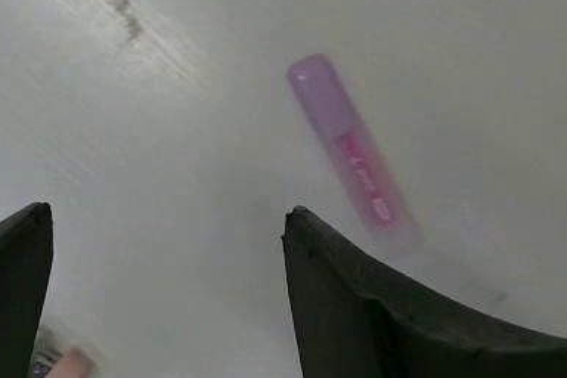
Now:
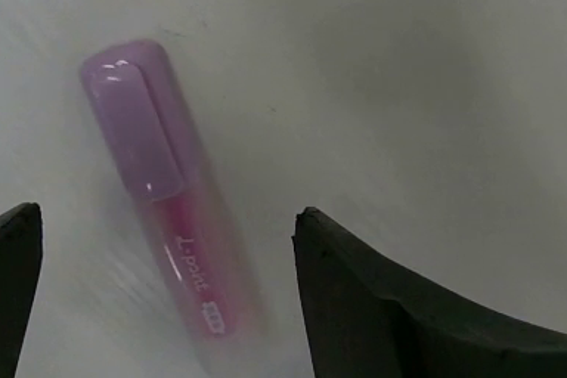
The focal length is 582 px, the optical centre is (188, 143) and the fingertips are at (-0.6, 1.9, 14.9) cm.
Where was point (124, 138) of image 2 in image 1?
[313, 104]
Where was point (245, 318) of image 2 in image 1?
[402, 215]
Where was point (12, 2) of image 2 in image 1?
[245, 47]
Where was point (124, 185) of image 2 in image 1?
[314, 130]
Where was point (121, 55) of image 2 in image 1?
[305, 64]
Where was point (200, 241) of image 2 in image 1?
[367, 160]
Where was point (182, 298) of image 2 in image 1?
[355, 195]
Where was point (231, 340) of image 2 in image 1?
[394, 226]
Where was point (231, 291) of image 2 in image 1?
[391, 196]
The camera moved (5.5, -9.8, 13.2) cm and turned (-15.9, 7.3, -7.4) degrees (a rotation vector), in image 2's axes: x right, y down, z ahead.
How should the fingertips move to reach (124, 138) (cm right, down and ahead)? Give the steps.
Match in image 1: (313, 104)
Lens distortion: small
Without the rotation = (313, 104) rotated by (15.9, -7.3, 7.4) degrees = (256, -50)
Shift in y = -50 - 138 = -188 px
Pixels from centre = -50 - 143 = -193 px
Depth = (focal length * move down - pixels from centre * move ahead) / shift = (582 * (-9.8) - (-193) * 13.2) / (-188) = (-5703.6 - (-2547.6)) / (-188) = -3156 / (-188) = 16.8 cm
Right of the camera = (x - centre x) * depth / focal length = (124 - 188) * 16.8 / 582 = -1.8 cm
Down from the camera = (y - centre y) * depth / focal length = (138 - 143) * 16.8 / 582 = -0.1 cm
Offset = (right, down, depth) - fingertips = (-1.8, -0.1, 16.8) - (-0.6, 1.9, 14.9) = (-1.2, -2.0, 1.9) cm
Is that point where the fingertips would close? no
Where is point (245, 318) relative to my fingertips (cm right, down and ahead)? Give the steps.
Match in image 1: (402, 215)
Lens distortion: small
Without the rotation = (402, 215) rotated by (15.9, -7.3, 7.4) degrees = (320, 74)
Shift in y = 74 - 318 = -244 px
Pixels from centre = 74 - 143 = -69 px
Depth = (focal length * move down - pixels from centre * move ahead) / shift = (582 * (-9.8) - (-69) * 13.2) / (-244) = (-5703.6 - (-910.8)) / (-244) = -4792.8 / (-244) = 19.6 cm
Right of the camera = (x - centre x) * depth / focal length = (245 - 188) * 19.6 / 582 = 1.9 cm
Down from the camera = (y - centre y) * depth / focal length = (318 - 143) * 19.6 / 582 = 5.9 cm
Offset = (right, down, depth) - fingertips = (1.9, 5.9, 19.6) - (-0.6, 1.9, 14.9) = (2.5, 4.0, 4.7) cm
Is that point where the fingertips would close? no
